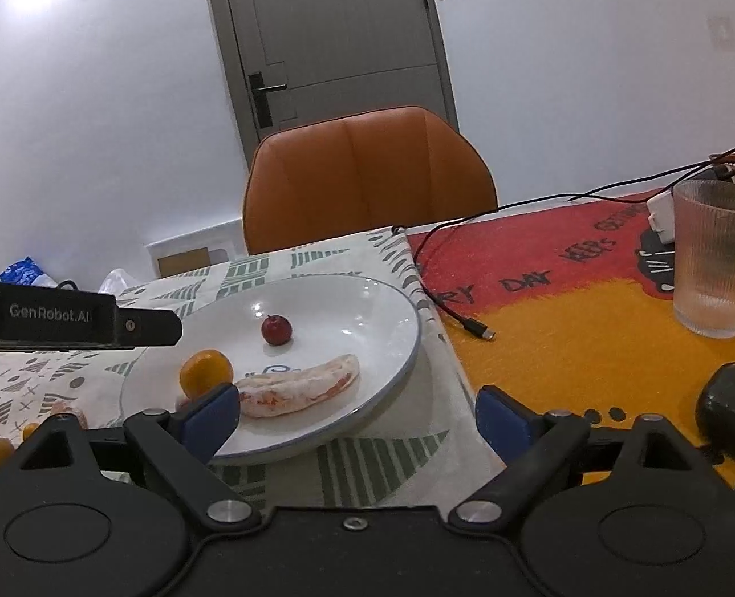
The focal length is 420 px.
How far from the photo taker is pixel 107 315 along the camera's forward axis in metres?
0.140

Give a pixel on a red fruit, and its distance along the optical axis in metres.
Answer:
(276,330), 0.329 metres

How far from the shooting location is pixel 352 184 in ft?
2.666

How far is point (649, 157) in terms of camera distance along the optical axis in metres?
0.650

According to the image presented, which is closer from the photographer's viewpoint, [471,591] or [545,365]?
[471,591]

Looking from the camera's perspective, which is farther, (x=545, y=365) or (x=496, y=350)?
(x=496, y=350)

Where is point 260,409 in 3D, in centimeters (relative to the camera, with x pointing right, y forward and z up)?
(-6.4, 24.4, -6.7)

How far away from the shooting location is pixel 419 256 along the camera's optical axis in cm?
47.4

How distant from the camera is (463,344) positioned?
0.306 meters

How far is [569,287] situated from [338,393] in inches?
8.91

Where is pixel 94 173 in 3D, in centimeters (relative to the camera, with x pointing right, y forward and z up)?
(-120.5, 154.6, 54.7)

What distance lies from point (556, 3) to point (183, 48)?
140.4 centimetres

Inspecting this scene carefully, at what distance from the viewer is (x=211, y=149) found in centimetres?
159.2

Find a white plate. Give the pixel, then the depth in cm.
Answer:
[372,321], 30.6 cm

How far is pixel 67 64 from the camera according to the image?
51.76 inches

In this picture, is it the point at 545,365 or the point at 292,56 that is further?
the point at 292,56

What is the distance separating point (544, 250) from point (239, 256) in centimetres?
152.9

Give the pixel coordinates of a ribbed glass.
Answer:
[723,259]

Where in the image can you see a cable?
[472, 325]

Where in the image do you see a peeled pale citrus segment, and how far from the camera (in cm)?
[301, 393], 24.7 cm

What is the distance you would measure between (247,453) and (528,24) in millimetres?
1150

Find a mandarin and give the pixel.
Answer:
(207, 373)

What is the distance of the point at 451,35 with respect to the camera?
1406 millimetres
